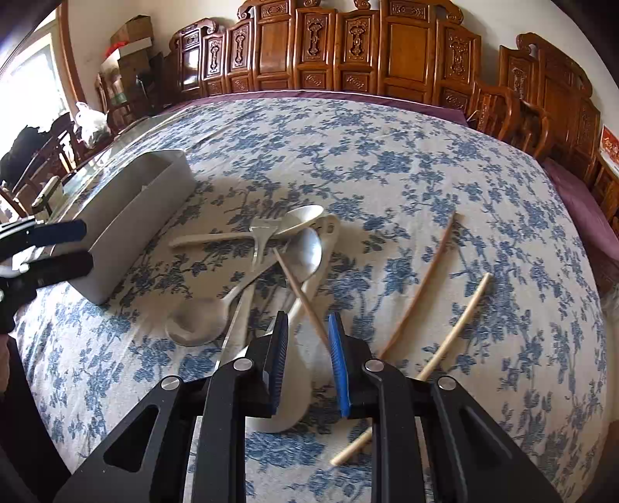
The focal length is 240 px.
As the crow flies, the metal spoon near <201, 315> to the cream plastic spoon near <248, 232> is 85 millimeters.
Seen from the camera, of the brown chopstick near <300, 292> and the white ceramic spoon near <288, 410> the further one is the brown chopstick.
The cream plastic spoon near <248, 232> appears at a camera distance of 211 millimeters.
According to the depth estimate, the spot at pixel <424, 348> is 142 millimeters from the camera.
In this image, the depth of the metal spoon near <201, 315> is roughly 168 millimeters.
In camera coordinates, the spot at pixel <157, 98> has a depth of 1224 millimeters.
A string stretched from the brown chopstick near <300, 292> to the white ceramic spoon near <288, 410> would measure 84 millimeters.
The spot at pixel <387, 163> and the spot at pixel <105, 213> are 394 millimeters apart.
